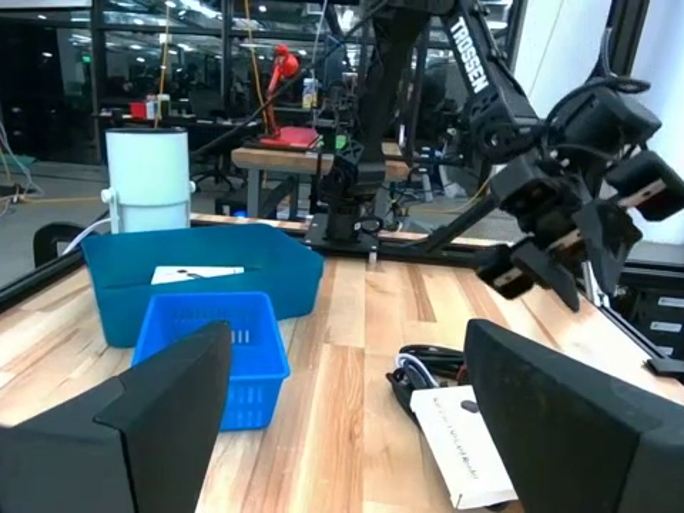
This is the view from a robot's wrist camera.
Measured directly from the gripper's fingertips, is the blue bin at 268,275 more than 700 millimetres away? nope
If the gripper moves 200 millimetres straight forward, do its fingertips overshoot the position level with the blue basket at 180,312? nope
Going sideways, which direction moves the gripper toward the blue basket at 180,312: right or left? left
